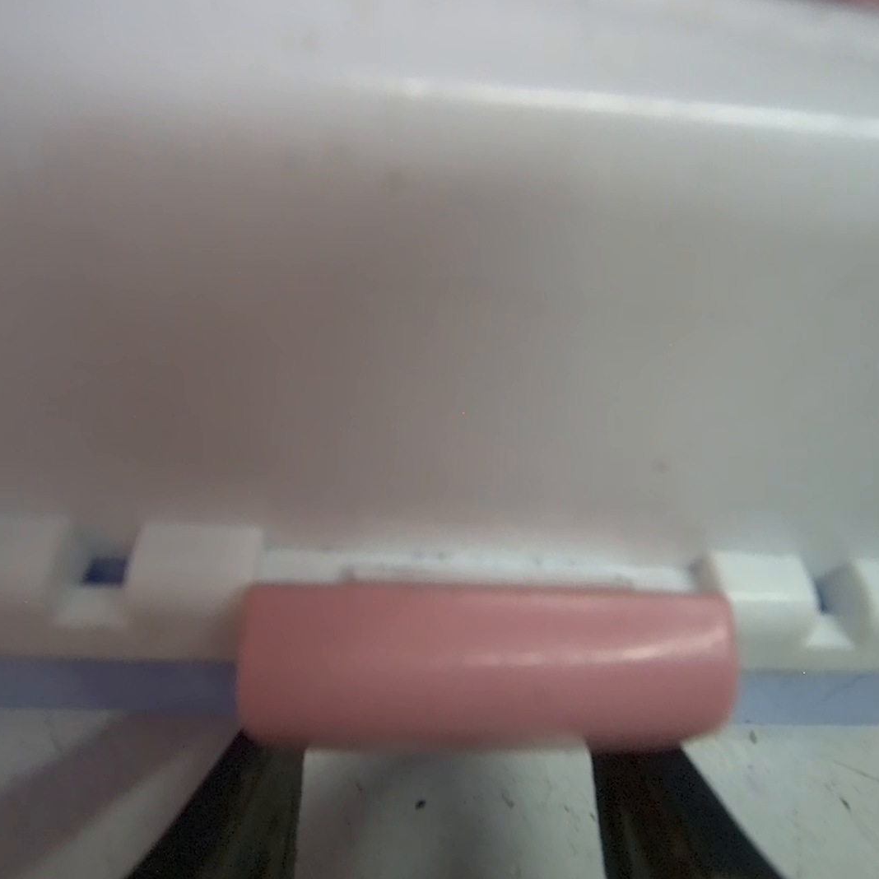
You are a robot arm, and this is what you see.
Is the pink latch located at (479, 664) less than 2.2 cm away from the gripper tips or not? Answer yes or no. No.
